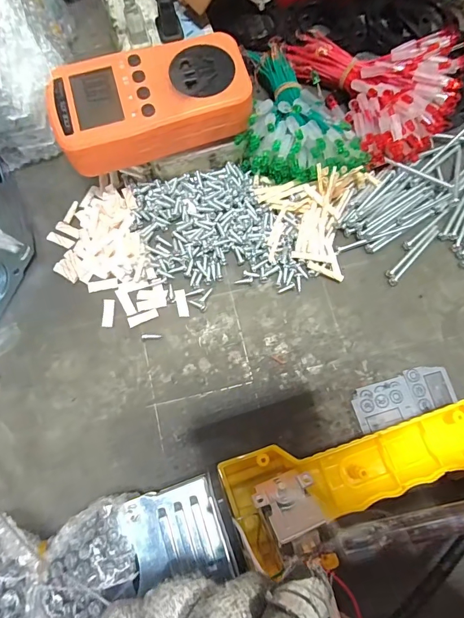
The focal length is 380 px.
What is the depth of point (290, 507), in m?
0.199
